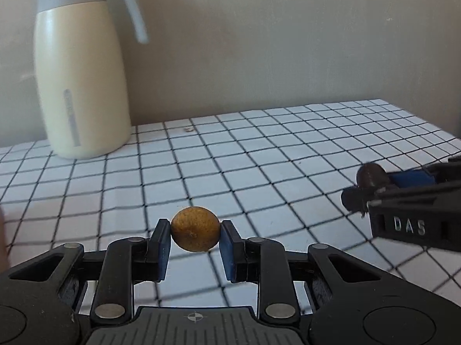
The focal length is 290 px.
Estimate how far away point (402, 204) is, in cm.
11.8
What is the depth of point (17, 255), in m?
0.232
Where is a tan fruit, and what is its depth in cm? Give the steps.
Pixel: (194, 228)
Edges: (195, 206), (195, 251)
Size in the image = 251 − 206 = 45 px
Physical size ≈ 2.3 cm
Distance = focal length × physical size / size in the image = 290 × 2.3 / 45 = 14.8 cm
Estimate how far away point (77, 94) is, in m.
0.358
